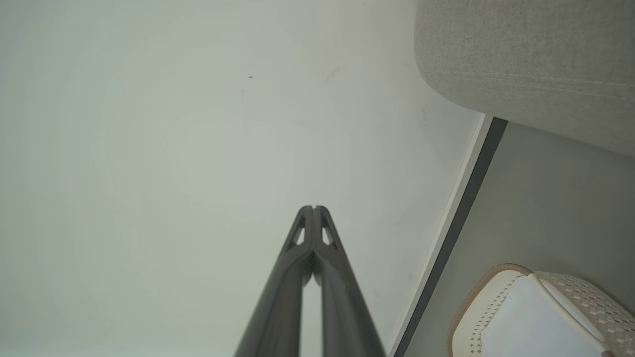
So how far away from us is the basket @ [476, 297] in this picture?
approximately 17.7 in
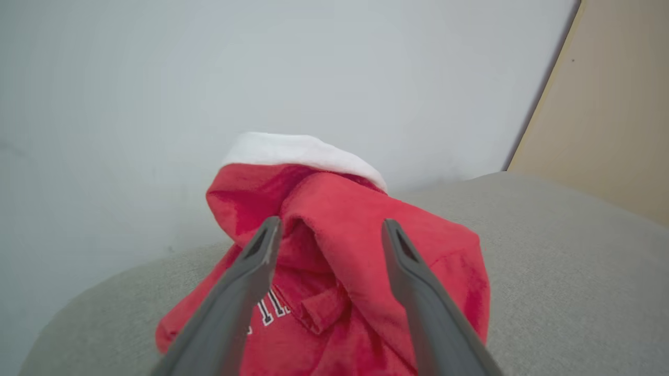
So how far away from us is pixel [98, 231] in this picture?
approximately 12.6 in
